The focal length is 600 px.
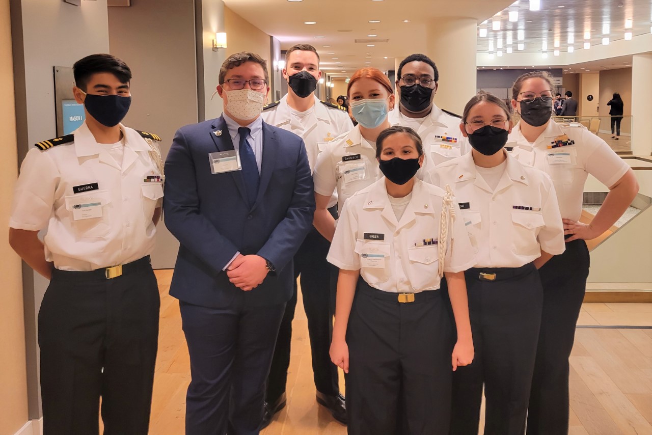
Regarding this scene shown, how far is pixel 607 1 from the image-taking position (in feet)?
37.1

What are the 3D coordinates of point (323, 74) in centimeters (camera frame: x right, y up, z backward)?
(-10, 636, -2639)

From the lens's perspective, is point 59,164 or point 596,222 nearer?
point 59,164

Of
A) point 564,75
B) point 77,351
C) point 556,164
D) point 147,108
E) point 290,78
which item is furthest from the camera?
point 564,75

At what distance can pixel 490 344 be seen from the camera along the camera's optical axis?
7.68 ft

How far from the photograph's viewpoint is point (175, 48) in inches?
265

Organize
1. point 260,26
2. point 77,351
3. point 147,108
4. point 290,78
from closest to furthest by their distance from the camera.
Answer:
point 77,351
point 290,78
point 147,108
point 260,26

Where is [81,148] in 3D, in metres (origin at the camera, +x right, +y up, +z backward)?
(-0.93, 0.26, -2.27)

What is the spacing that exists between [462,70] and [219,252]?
9.35 meters

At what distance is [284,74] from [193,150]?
1345 millimetres

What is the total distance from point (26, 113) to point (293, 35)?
36.7ft

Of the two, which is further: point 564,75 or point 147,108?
point 564,75

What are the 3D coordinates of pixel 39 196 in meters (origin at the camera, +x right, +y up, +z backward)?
(-1.06, 0.08, -2.21)

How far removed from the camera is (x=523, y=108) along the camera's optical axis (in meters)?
2.75

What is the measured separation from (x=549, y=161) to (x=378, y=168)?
78cm

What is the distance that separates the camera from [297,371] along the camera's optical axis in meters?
4.13

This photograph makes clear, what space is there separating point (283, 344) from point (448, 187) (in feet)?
4.87

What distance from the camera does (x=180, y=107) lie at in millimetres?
6812

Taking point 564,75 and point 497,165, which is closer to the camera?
point 497,165

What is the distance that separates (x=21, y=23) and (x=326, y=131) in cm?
164

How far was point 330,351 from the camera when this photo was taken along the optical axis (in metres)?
2.40

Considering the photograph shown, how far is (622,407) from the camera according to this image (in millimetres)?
3529

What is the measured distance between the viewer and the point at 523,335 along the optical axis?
2.35 metres
